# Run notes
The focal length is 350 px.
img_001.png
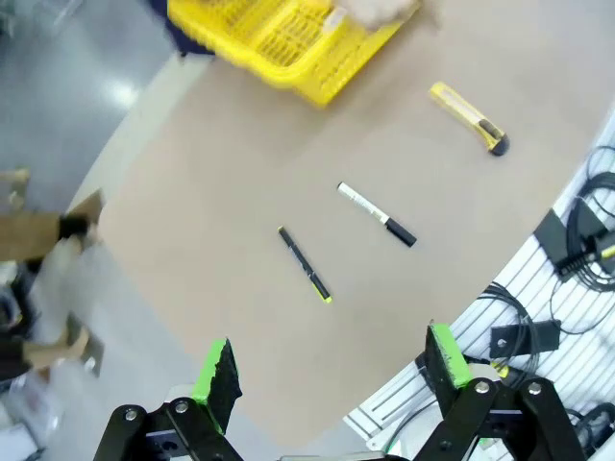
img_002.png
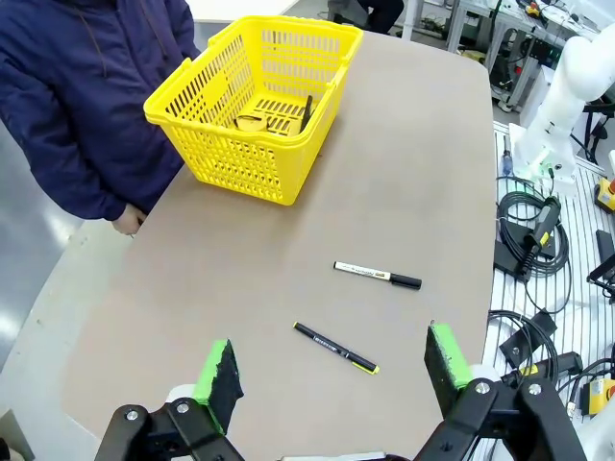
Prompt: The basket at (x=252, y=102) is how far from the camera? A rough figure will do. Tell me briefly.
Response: Roughly 28 inches.

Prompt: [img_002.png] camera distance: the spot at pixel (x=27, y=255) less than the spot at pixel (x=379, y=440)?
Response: no

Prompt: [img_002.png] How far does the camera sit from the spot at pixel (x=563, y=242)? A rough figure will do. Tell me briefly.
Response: Maybe 28 inches.

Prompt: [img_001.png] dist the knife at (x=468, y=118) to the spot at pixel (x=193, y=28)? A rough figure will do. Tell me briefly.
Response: Estimated: 16 inches.

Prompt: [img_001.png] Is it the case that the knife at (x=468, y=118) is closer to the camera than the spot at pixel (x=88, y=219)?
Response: yes

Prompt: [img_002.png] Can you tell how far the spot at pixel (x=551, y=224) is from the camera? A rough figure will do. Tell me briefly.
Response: I'd estimate 27 inches.

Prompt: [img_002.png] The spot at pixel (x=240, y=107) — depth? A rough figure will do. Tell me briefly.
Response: Estimated at 27 inches.

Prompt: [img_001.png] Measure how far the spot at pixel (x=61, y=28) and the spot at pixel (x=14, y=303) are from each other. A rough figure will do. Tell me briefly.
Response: Looks like 88 inches.

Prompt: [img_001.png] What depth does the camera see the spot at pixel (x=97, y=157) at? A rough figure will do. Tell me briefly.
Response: I'd estimate 70 inches.

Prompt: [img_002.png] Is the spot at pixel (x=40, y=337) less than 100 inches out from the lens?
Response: yes

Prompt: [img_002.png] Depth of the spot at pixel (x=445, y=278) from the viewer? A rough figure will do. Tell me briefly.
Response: Estimated at 21 inches.

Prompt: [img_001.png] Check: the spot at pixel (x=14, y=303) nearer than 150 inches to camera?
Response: yes

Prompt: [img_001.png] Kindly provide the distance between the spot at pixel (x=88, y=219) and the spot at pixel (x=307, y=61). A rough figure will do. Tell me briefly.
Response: Estimated: 73 inches.

